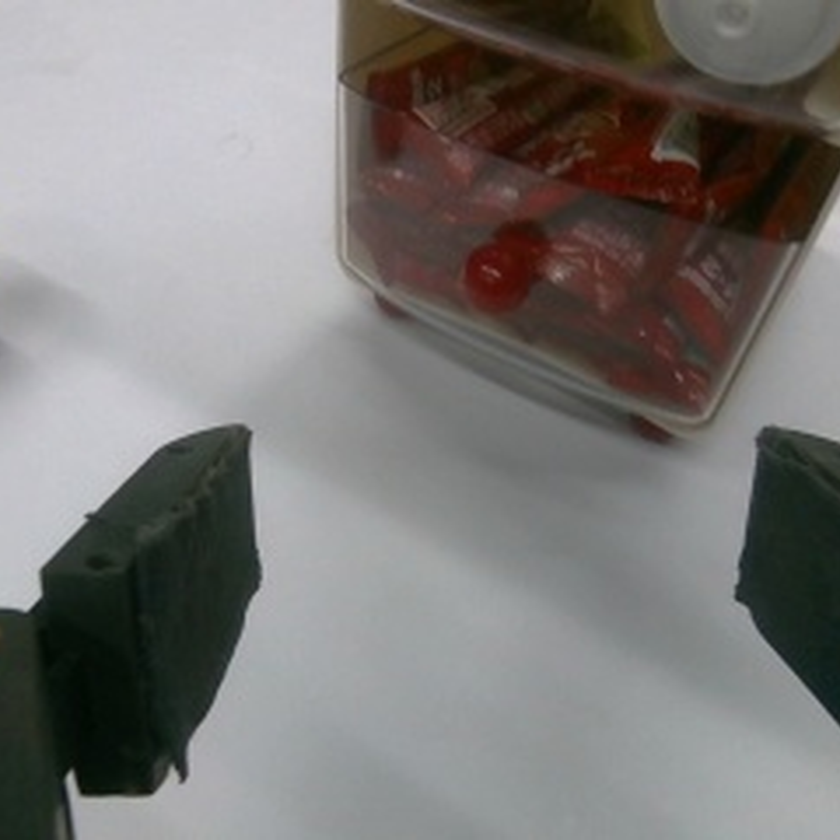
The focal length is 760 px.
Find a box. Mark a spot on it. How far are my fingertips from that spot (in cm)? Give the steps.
Where the fingertips would meet: at (488, 478), depth ≈ 11.2 cm
Box: at (586, 183), depth ≈ 18.1 cm
Forward = object depth - fingertip depth = 18.1 - 11.2 = 6.9 cm
Right of the fingertips ≈ 2.9 cm
Down from the fingertips ≈ -6.5 cm
Straight-line distance = √(forward² + right² + down²) = √(6.9² + 2.9² + (-6.5)²) = 9.9 cm
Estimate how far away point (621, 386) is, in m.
0.20
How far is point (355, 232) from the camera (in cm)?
22.3
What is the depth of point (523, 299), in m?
0.19
